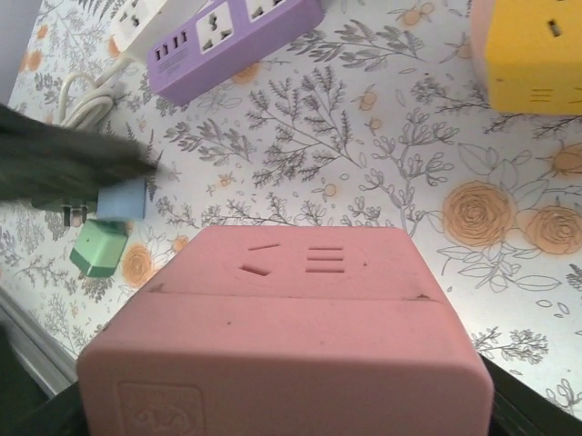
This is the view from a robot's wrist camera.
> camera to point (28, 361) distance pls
approx. 42.2 centimetres
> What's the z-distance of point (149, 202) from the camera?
approx. 36.8 centimetres
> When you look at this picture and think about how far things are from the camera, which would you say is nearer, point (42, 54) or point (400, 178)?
point (400, 178)
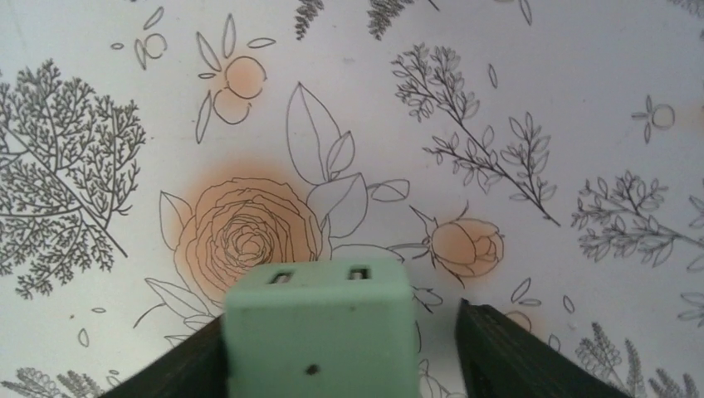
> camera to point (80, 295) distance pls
approx. 9.9 centimetres
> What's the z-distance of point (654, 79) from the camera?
approx. 8.7 centimetres
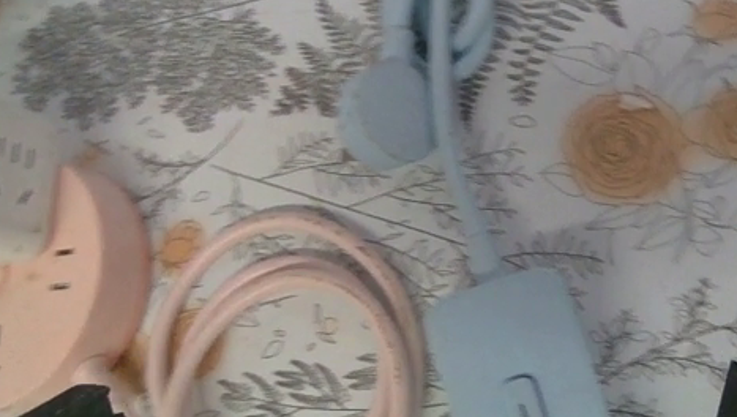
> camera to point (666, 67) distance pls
approx. 22.7 centimetres
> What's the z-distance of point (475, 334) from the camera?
approx. 20.2 centimetres
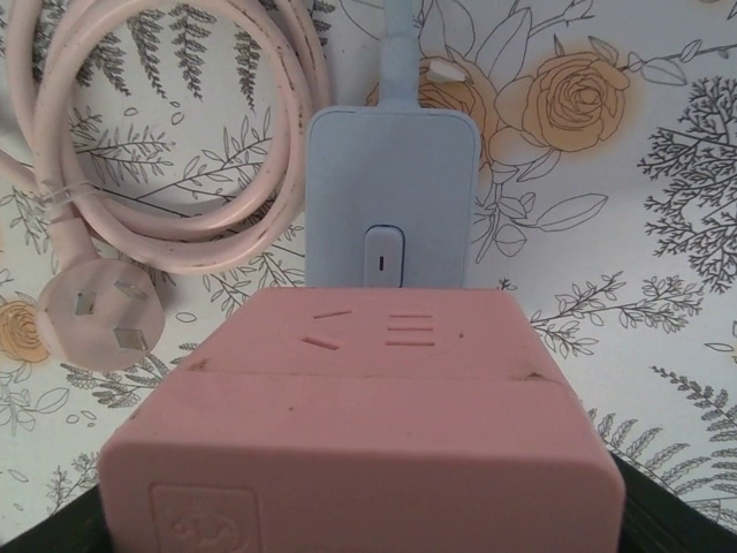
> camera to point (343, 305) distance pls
approx. 9.8 centimetres
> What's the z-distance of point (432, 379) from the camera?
approx. 6.7 centimetres
